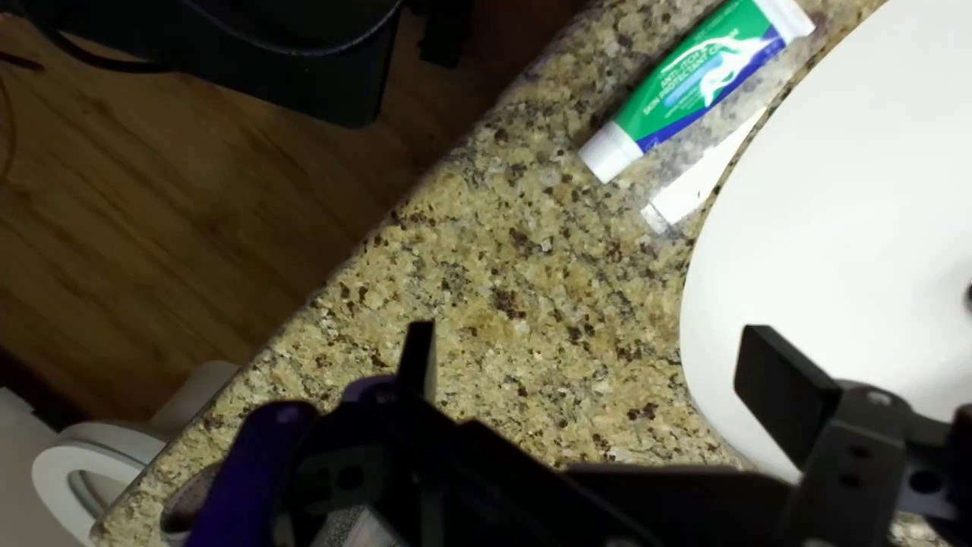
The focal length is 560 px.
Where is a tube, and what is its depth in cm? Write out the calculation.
Pixel: (750, 27)
Edges: (669, 55), (710, 108)
Size in the image = √((710 − 669)² + (108 − 55)²) = 67 px
Real size ≈ 3.3 cm
Distance = focal length × real size / size in the image = 560 × 3.3 / 67 = 27.6 cm
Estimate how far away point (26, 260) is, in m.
1.45
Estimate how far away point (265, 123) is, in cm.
119.8
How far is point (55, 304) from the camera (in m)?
1.50
